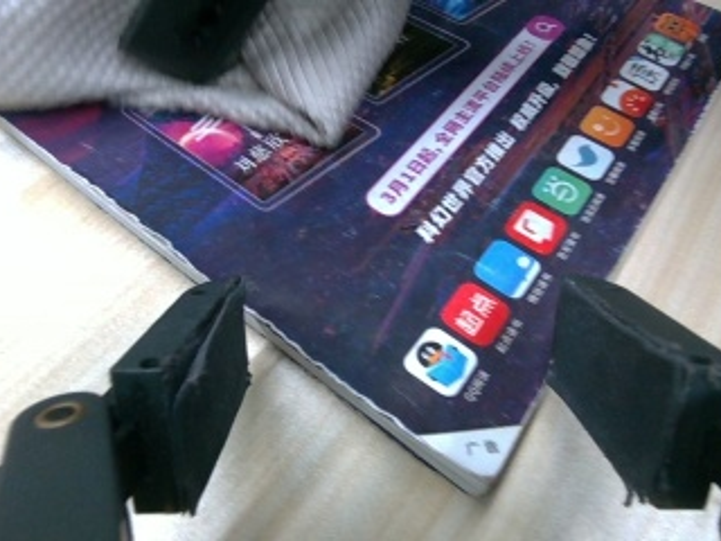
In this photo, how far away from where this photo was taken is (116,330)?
0.12 m

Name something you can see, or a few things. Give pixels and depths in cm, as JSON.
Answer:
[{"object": "magazine", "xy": [336, 258], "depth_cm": 11.7}, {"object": "cloth", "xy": [52, 57], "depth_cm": 12.4}]

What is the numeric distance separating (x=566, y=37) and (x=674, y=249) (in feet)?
0.25

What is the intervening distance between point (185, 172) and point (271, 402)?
0.210 feet

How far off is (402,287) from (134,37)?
0.308ft

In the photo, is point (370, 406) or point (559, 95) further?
point (559, 95)

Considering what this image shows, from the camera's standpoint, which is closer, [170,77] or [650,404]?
[650,404]

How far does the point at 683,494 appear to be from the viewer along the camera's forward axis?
66mm

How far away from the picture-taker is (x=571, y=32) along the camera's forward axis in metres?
0.16

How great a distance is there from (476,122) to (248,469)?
107mm

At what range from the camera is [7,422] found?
4.16 inches

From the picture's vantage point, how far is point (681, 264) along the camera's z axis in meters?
0.13

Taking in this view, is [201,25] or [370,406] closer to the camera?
[370,406]

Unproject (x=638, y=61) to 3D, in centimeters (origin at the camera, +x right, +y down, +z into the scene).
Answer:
(8.7, -6.5, 15.2)

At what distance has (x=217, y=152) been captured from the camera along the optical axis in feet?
0.43

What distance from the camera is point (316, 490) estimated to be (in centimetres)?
10.0

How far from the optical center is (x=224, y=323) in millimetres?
79

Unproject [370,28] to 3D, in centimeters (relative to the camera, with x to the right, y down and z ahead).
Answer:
(0.3, -6.7, 13.4)
